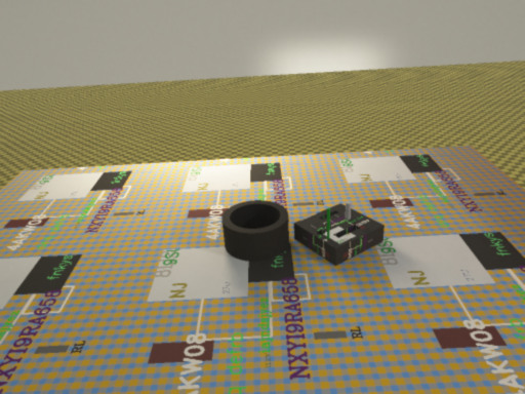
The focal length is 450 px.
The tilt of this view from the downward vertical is 63 deg.
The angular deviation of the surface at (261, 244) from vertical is 0 deg.
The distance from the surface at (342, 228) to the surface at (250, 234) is 14 cm.
